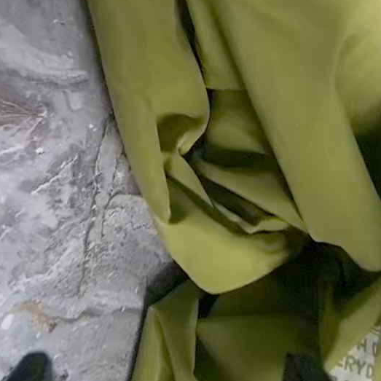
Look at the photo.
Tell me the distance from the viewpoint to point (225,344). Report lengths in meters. 0.232 m.
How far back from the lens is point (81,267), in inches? 8.3 in.
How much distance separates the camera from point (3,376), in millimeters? 194 mm.
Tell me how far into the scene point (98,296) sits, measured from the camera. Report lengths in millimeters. 222 mm.
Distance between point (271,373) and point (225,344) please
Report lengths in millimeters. 22 mm.
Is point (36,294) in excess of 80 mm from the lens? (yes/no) Yes.
